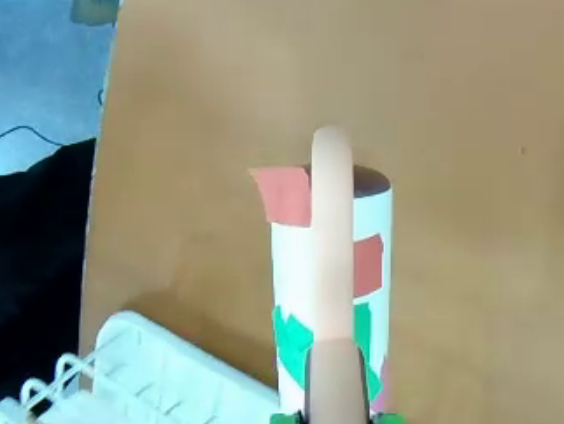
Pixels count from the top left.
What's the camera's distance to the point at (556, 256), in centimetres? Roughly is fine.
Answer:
32
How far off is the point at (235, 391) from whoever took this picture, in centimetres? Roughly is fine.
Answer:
43
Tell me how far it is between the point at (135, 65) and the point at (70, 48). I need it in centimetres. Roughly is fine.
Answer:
115
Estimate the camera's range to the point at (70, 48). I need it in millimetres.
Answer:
1458
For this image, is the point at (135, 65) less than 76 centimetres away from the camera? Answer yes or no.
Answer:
Yes
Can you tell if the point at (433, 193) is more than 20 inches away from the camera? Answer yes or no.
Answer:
No
